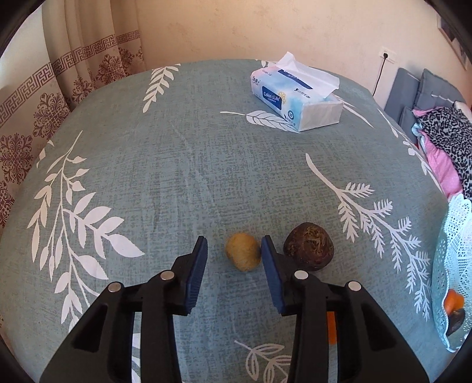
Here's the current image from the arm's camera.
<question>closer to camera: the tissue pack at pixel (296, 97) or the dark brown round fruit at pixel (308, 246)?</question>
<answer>dark brown round fruit</answer>
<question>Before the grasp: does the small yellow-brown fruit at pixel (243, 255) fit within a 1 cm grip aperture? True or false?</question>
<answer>false</answer>
